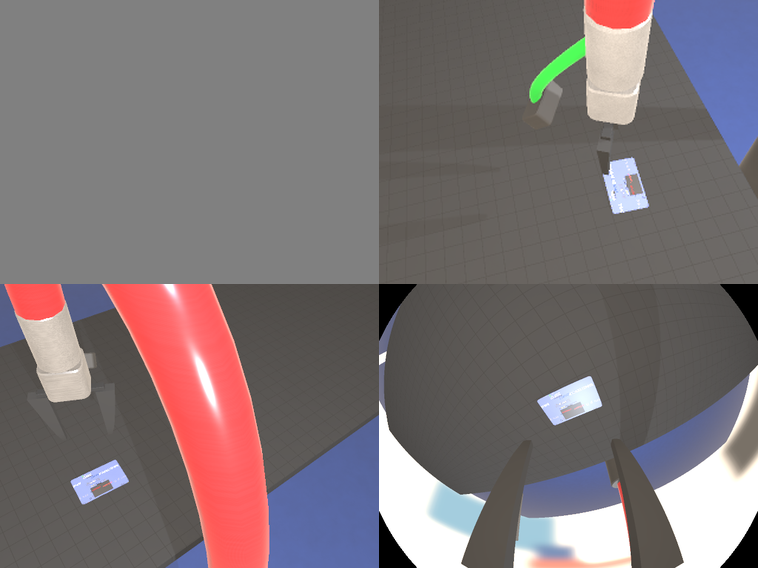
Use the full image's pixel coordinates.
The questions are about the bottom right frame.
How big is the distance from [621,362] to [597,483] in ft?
8.363

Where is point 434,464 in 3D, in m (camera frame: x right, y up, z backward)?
(-0.577, -0.168, -0.324)

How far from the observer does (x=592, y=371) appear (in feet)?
0.532

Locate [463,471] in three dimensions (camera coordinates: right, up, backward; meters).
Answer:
(-0.377, -0.164, -0.331)

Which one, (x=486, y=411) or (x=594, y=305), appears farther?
(x=486, y=411)

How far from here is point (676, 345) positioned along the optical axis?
0.409 feet

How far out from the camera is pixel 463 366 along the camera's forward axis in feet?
0.447

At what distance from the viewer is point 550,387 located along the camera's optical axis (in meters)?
0.174

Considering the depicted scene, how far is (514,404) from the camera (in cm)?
18.8

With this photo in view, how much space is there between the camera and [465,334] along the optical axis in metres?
0.107

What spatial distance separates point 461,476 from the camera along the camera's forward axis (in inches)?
14.25

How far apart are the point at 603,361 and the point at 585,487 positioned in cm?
259.7

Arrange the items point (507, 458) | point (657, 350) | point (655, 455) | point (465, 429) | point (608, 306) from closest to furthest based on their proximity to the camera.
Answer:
point (608, 306), point (657, 350), point (465, 429), point (507, 458), point (655, 455)

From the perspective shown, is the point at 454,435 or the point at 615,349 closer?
the point at 615,349

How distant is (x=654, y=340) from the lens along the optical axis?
0.419 feet

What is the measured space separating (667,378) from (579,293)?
18.5 cm

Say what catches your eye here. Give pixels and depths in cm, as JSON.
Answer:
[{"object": "card", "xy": [571, 401], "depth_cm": 18.9}]

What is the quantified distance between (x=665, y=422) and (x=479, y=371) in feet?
1.172
